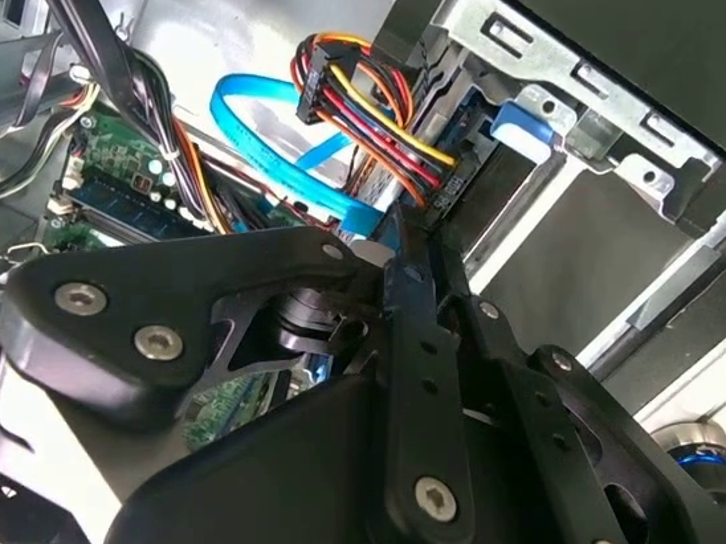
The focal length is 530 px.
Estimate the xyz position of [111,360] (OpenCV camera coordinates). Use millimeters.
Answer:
(-31, 11, 66)

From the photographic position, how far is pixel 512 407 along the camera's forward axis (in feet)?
0.293

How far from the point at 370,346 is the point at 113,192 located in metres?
0.257

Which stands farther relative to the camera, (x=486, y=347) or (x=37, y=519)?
(x=37, y=519)

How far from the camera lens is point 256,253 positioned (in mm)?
99

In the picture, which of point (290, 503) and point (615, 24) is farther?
point (615, 24)

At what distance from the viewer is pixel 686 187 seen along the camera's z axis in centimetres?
13.7

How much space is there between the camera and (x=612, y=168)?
142mm

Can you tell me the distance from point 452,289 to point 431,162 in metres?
0.042

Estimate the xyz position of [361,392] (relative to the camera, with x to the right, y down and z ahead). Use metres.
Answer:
(0.000, 0.019, 0.084)

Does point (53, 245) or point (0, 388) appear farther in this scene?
point (53, 245)

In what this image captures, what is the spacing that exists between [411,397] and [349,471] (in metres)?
0.014

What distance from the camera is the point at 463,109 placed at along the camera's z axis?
15.0 centimetres

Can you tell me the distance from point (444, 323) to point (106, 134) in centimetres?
25.2

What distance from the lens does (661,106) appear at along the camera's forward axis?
123 mm

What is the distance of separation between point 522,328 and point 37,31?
0.879 feet

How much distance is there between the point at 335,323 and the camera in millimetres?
110

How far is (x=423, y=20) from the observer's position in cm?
11.8

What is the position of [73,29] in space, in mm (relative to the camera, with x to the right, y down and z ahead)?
(-94, -79, 172)

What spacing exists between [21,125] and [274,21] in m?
0.131

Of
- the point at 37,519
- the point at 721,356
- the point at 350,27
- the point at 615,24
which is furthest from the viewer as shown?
the point at 721,356

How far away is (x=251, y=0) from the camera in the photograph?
0.273 metres

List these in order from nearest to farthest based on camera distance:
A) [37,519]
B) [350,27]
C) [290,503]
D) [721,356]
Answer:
1. [290,503]
2. [350,27]
3. [37,519]
4. [721,356]
